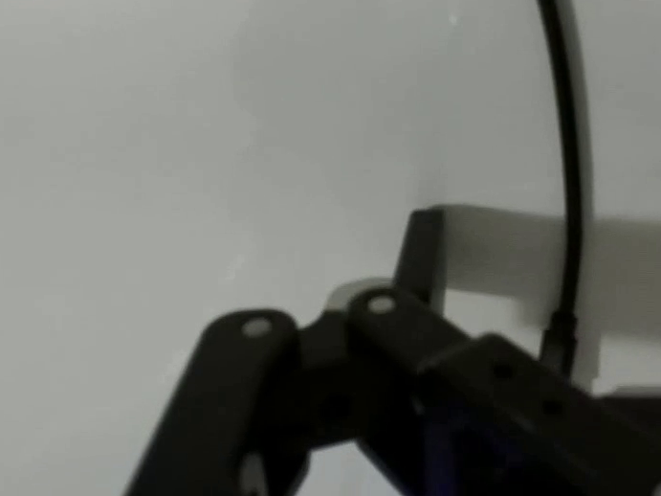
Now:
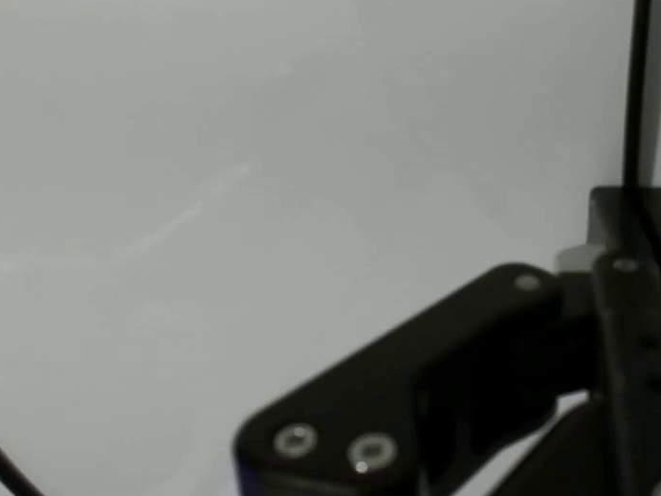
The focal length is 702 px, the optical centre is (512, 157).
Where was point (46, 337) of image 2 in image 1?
out of view
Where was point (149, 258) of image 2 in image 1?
[81, 398]
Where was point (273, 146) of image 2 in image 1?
[150, 240]
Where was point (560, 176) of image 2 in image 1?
[455, 161]
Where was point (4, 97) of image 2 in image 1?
out of view
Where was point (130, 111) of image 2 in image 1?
out of view
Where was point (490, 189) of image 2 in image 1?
[389, 201]
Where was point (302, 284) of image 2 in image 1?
hidden
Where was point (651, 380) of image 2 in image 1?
on the gripper
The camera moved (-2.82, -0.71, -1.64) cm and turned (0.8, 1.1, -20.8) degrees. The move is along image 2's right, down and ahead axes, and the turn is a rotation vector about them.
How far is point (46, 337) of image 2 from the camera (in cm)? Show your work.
Match in image 1: out of view, so can't triangulate
Estimated depth ~ 20.0 cm
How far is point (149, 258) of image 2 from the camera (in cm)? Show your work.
Match in image 1: (81, 398)
Lens distortion: small
Corrected for the turn = (81, 398) rotated by (-0.8, -1.1, 20.8) degrees = (0, 238)
Shift in x = 0 - 149 = -149 px
Pixels from centre = 0 - 512 = -512 px
Depth = (focal length * move right - pixels from centre * move ahead) / shift = (702 * (-2.82) - (-512) * (-1.64)) / (-149) = (-1979.64 - 839.68) / (-149) = -2819.32 / (-149) = 18.9 cm
